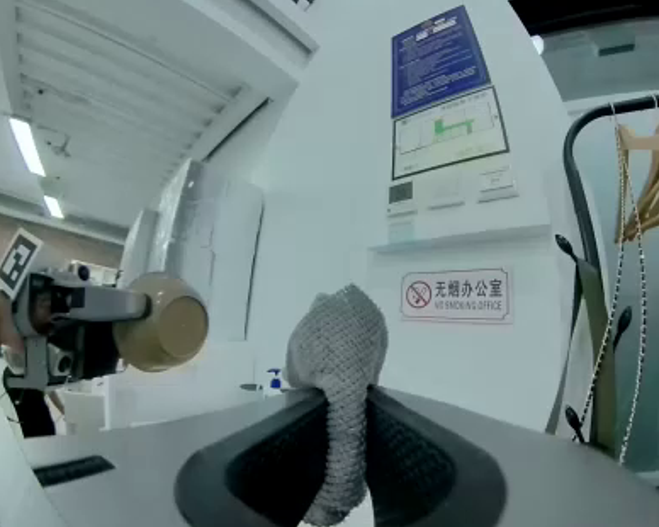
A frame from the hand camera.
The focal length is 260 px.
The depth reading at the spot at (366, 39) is 943 mm.
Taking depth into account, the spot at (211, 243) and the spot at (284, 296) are 360 mm apart.
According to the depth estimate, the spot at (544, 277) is 397 mm from the camera.
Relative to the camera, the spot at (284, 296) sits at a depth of 921 mm.
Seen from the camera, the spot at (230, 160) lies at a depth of 1727 mm.
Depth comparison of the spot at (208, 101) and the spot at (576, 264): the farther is the spot at (208, 101).
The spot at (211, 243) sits 962 mm from the camera.
